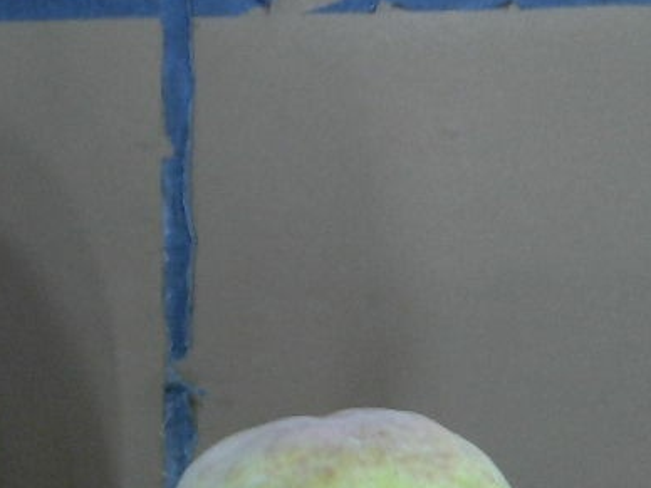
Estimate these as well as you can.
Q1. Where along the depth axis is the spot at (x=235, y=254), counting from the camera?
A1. Around 22.6cm

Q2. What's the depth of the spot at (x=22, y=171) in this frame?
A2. Around 22.3cm

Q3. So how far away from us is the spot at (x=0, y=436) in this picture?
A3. Around 21.7cm

